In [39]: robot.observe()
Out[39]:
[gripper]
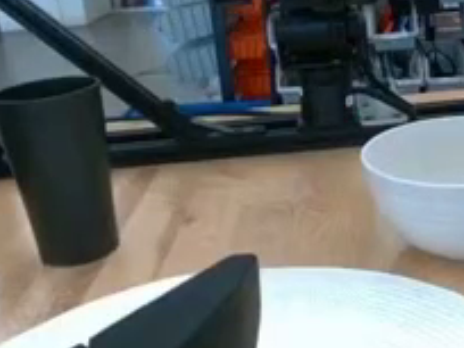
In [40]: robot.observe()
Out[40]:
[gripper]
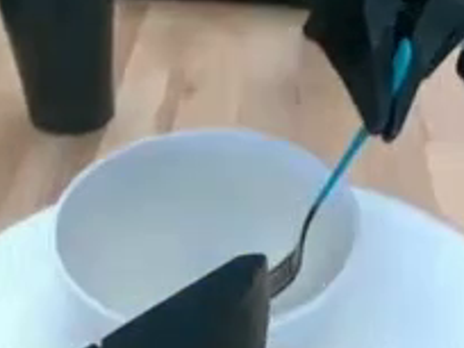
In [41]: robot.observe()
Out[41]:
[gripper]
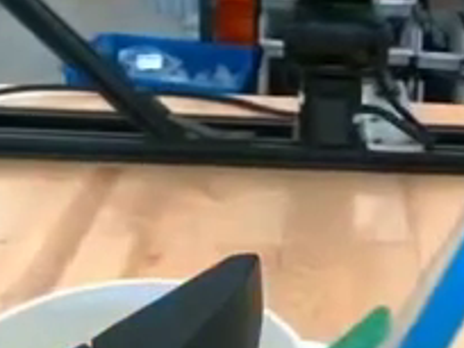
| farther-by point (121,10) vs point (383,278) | 312 centimeters. |
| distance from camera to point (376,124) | 66 centimeters. |
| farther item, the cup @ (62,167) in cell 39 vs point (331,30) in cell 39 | Point (331,30) in cell 39. |
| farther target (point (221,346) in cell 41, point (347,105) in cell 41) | Point (347,105) in cell 41. |
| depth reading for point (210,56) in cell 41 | 253 centimeters. |
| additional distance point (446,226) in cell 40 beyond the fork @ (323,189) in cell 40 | 6 centimeters. |
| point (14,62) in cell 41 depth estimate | 343 centimeters. |
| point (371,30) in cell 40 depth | 33 centimeters. |
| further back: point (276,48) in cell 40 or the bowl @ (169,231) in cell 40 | Point (276,48) in cell 40. |
